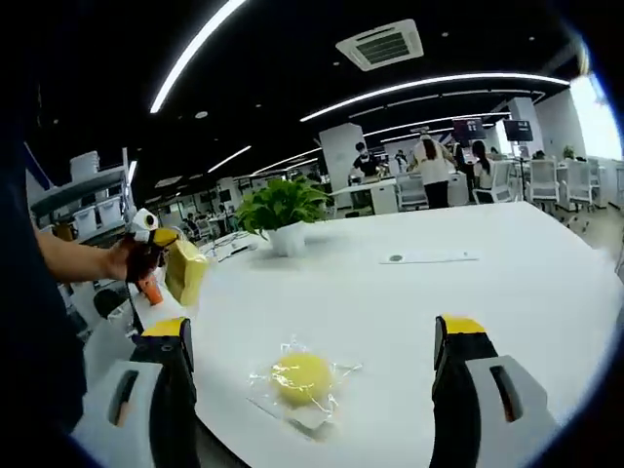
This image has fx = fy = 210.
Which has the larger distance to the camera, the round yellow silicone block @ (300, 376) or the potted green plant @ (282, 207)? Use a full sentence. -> Looking at the round yellow silicone block @ (300, 376) and the potted green plant @ (282, 207), the one further back is the potted green plant.
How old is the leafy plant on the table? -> Can't tell from the photo.
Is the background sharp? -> No, it's rather blurry.
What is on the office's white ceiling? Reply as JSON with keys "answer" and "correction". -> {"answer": "long strip lights and a vent", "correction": "the ceiling is black, not white"}
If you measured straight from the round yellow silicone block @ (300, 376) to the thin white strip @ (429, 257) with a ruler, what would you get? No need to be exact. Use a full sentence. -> Going straight from the round yellow silicone block @ (300, 376) to the thin white strip @ (429, 257) covers 46 centimeters.
